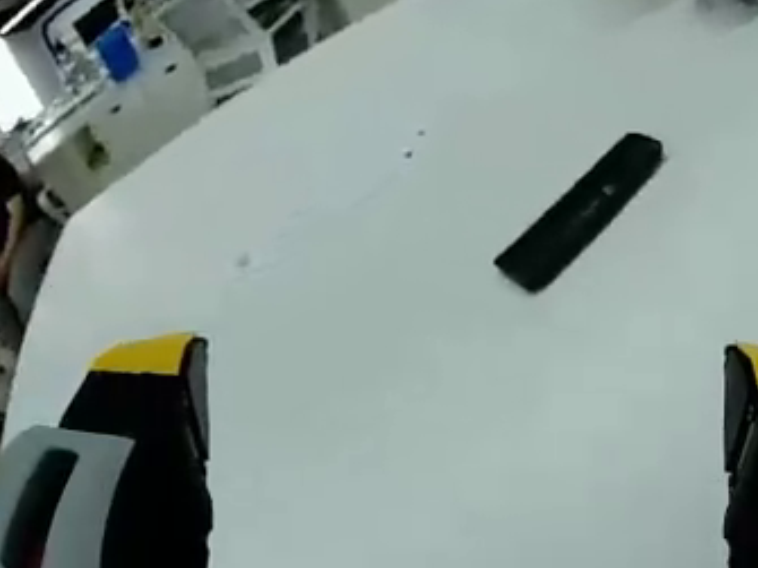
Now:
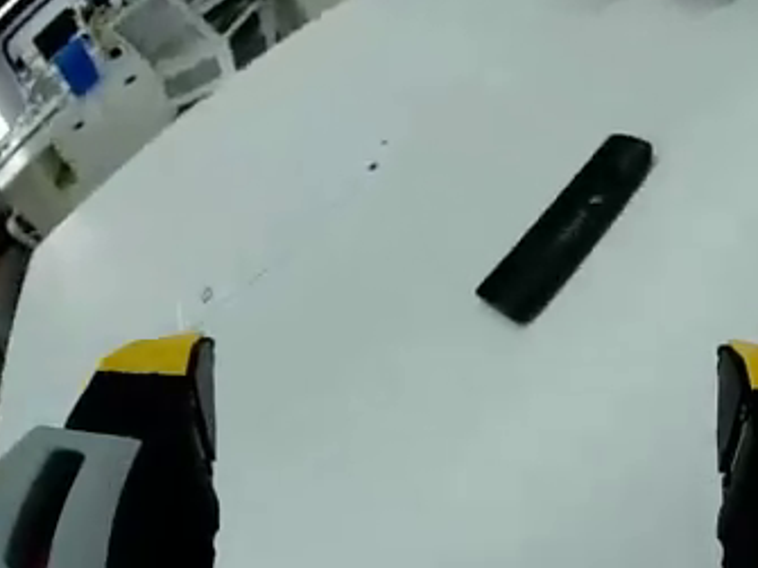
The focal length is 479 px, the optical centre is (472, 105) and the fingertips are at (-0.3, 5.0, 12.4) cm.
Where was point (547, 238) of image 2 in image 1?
[563, 218]
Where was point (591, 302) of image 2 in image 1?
[602, 280]
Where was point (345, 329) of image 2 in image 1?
[368, 297]
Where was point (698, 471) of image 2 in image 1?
[705, 468]
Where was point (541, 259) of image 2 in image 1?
[557, 236]
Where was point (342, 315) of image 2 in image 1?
[367, 285]
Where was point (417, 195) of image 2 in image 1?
[443, 184]
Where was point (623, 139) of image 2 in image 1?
[637, 137]
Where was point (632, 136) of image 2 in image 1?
[645, 136]
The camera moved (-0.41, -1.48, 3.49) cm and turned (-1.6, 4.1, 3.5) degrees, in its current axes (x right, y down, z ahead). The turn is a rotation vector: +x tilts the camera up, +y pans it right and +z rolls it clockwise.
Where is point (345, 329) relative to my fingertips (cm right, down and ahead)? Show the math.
Same point in image 1: (368, 297)
Lens distortion: too large to triangulate
Estimated depth ≈ 29.6 cm
Right of the camera ≈ -8.8 cm
Down from the camera ≈ 15.4 cm
Offset = (right, down, depth) - fingertips = (-8.8, 15.4, 29.6) - (-0.3, 5.0, 12.4) = (-8.5, 10.4, 17.2) cm
If I closed now, would that point be between the fingertips? no
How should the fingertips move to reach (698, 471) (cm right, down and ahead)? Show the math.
Same point in image 1: (705, 468)
Lens distortion: too large to triangulate
Estimated depth ≈ 15.0 cm
Right of the camera ≈ 10.1 cm
Down from the camera ≈ 16.5 cm
Offset = (right, down, depth) - fingertips = (10.1, 16.5, 15.0) - (-0.3, 5.0, 12.4) = (10.4, 11.5, 2.6) cm
If I closed now, would that point be between the fingertips? no
